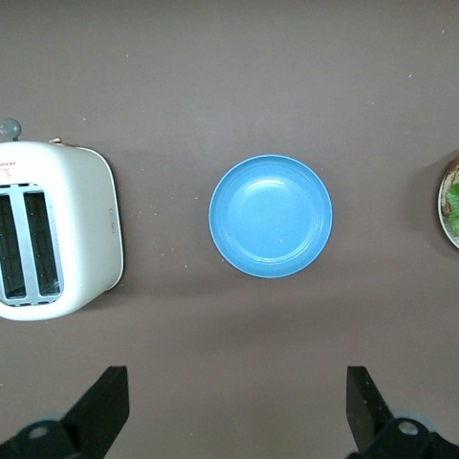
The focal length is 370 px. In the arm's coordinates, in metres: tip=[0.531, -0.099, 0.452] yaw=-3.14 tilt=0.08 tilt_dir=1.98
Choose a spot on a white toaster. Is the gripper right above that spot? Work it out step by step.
White toaster: at (41, 200)
Spot straight below the gripper: (247, 227)
Error right in the picture: about -0.265 m
Error up in the picture: about 0.058 m
Picture right, in the arm's axes = (cos(yaw), sin(yaw)) = (cos(-3.14), sin(-3.14)) = (-1.000, -0.002)
Picture up, in the arm's axes = (-sin(yaw), cos(yaw)) = (0.002, -1.000)
Move = error right * picture right + error up * picture up = -0.265 * (-1.000, -0.002) + 0.058 * (0.002, -1.000) = (0.265, -0.057) m
Target = tip + move = (0.531, -0.099) + (0.265, -0.057) = (0.796, -0.156) m
Length of the move = sqrt(0.265^2 + (-0.057)^2) = 0.271 m
Lined up (within 0.02 m)? 0.271 >= 0.02, so no
